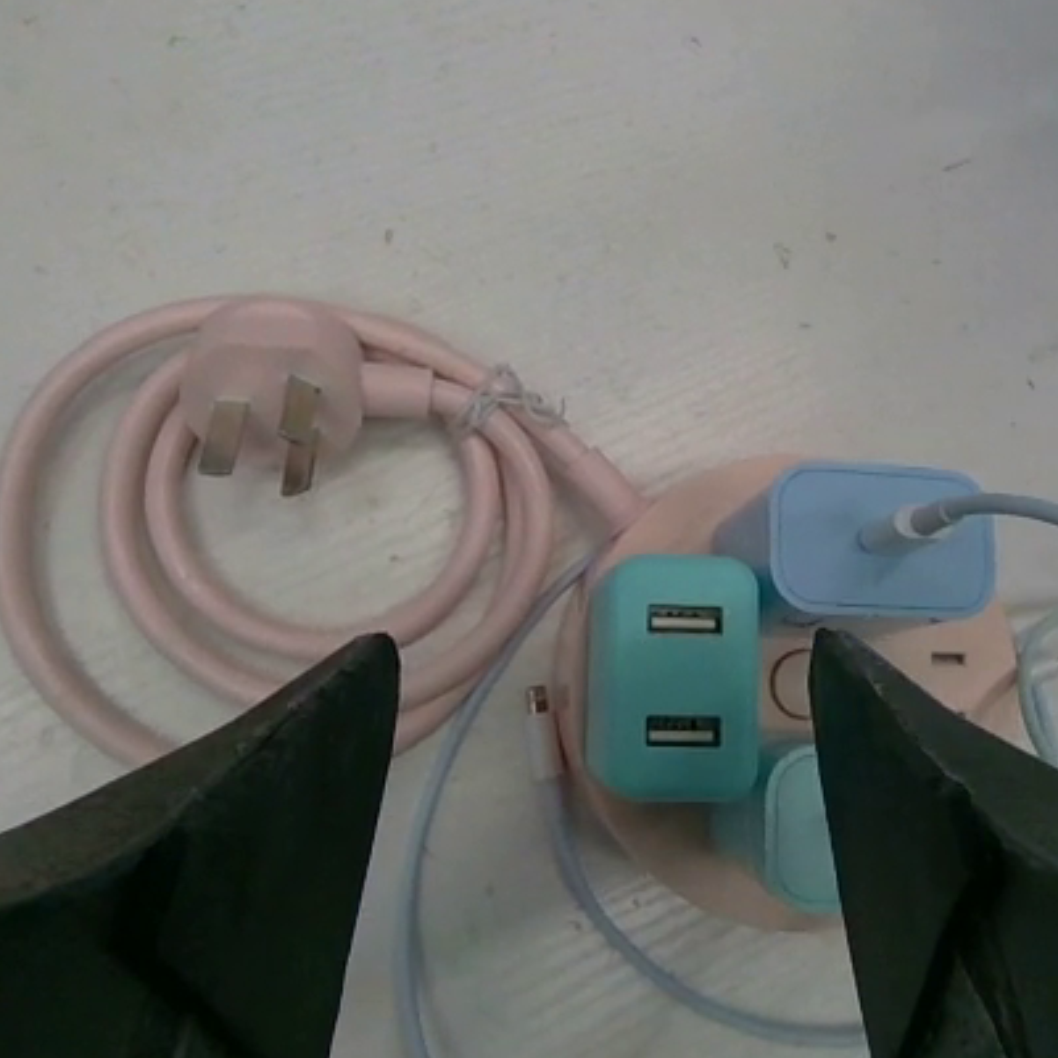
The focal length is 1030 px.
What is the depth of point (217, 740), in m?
0.104
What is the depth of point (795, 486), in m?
0.181
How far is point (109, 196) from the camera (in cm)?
23.8
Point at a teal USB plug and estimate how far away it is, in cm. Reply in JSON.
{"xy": [674, 616], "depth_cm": 17.1}
